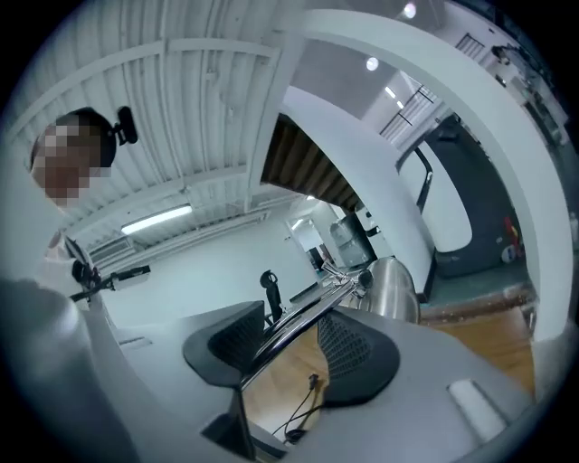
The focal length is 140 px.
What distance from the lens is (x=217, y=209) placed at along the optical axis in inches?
103.72

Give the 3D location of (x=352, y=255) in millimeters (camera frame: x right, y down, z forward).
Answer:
(986, 331, 2051)

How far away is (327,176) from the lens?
225.0 cm

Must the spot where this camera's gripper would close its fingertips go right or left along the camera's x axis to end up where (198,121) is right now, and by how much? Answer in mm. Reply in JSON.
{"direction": "left", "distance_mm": 982}

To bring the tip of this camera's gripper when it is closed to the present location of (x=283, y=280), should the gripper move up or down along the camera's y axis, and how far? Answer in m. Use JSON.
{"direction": "down", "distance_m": 0.985}

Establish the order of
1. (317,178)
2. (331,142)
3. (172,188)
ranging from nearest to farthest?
(331,142)
(172,188)
(317,178)

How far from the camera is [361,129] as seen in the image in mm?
1764

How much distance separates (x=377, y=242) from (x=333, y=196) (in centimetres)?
138.9

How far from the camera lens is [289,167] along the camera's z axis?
7.107 feet

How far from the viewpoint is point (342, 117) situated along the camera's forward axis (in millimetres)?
1690

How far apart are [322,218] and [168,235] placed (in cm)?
368.8

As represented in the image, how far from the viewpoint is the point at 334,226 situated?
220.0 cm

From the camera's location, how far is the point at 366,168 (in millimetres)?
1053

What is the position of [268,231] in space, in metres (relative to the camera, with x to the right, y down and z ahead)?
(-0.547, -0.067, 3.351)

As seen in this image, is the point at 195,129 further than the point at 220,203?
No

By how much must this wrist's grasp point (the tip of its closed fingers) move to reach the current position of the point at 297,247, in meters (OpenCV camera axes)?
(0.182, 0.271, 3.358)

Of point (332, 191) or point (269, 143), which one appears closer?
point (269, 143)

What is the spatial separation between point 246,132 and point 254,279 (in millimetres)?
2635

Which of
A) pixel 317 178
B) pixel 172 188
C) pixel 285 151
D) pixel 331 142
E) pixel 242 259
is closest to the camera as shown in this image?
pixel 331 142

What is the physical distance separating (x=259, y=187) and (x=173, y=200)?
1479 mm

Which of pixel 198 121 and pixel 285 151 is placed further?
pixel 285 151

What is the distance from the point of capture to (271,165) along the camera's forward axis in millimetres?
2068

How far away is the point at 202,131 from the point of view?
1.178 meters

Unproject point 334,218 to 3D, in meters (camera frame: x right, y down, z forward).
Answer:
(1.067, -0.396, 3.216)

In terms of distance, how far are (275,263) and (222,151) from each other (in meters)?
2.422

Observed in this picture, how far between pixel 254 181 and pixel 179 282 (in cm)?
240.7

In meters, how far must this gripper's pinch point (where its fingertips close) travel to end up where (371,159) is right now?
1.646
